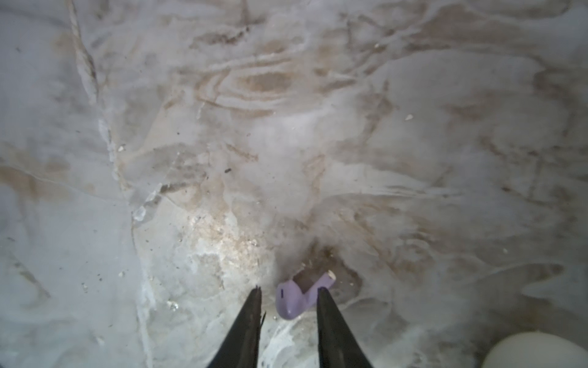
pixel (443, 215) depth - 10.2cm
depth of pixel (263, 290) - 11.2cm
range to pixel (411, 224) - 10.3cm
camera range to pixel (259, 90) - 10.7cm
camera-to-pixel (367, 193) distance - 10.5cm
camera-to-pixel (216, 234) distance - 11.3cm
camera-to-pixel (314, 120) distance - 10.5cm
